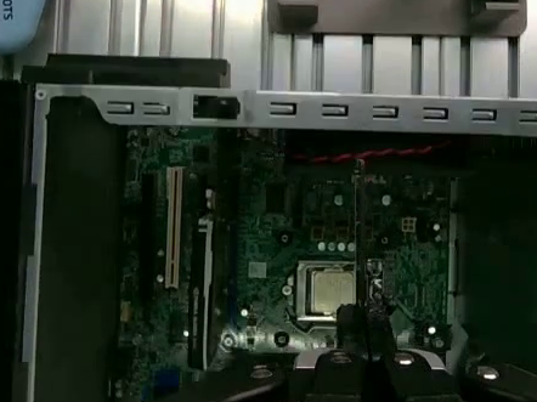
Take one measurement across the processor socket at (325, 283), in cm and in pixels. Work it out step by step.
Physical size ≈ 4.5 cm
Edges: (325, 261), (325, 322)
Size in the image = 322 - 261 = 61 px
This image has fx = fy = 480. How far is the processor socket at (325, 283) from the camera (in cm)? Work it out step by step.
Depth = focal length × physical size / size in the image = 480 × 4.5 / 61 = 35.4 cm
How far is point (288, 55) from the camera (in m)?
0.38
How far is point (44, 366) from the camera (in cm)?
21.6
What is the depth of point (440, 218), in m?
0.37
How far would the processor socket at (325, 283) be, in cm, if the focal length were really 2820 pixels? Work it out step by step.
Depth = focal length × physical size / size in the image = 2820 × 4.5 / 61 = 208.0 cm
